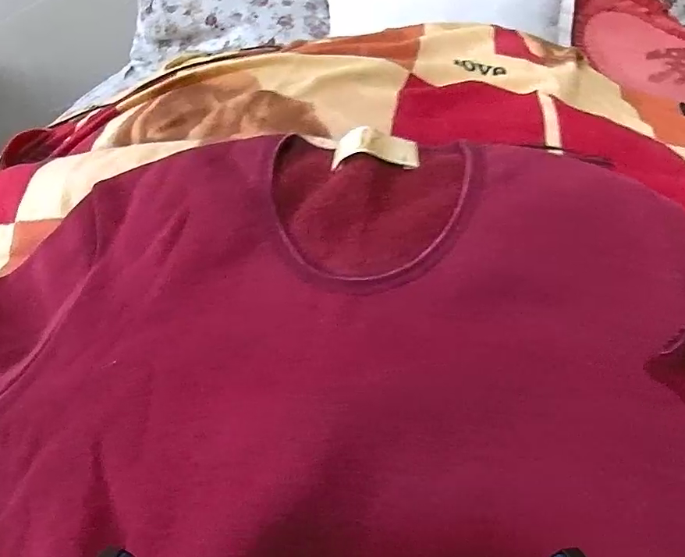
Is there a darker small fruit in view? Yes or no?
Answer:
No
Check whether the camera can see a patterned blanket. Yes or no?
Answer:
Yes
I'd like the distance from the camera to the spot at (404,82).
Answer:
16.7in
What's the camera's distance to the dark red long-sleeved shirt at pixel (347,407)? If it isn't there, say "can't see it".
Answer:
6.8in
distance from camera to the beige neck label? If it isn't there, say "can't see it".
Answer:
9.8in
camera to the spot at (223,424) longer than camera to the spot at (637,110)? Yes or no?
Answer:
No
